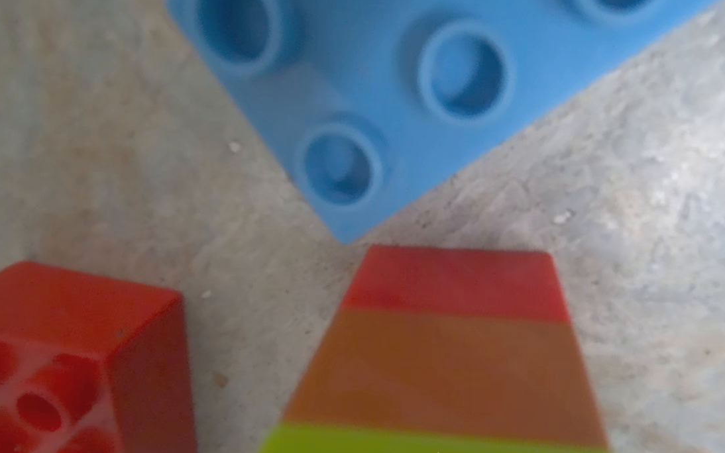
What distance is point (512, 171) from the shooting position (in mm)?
63

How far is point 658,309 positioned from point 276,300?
6.5 cm

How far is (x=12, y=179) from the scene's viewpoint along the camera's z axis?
0.280 ft

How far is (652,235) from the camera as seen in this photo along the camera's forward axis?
0.060m

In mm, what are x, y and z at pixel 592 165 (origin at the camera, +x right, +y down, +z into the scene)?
(33, -8, 59)

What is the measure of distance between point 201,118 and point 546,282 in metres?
0.056

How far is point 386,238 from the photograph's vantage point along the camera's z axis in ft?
0.238

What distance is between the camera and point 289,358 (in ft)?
0.284

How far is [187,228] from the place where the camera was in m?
0.081

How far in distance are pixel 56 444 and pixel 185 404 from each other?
20 millimetres

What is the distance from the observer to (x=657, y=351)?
0.220 ft

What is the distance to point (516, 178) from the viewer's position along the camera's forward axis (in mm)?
63

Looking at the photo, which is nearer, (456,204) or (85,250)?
(456,204)

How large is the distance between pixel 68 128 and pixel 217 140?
24 mm

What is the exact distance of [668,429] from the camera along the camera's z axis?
0.237ft

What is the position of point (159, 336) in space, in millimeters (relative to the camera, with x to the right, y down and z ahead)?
(-33, 18, 84)

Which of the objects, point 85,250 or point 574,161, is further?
point 85,250

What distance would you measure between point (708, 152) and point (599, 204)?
0.016 meters

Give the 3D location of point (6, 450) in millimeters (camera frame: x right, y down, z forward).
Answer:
(-57, 34, 84)

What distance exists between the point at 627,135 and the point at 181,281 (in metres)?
0.077
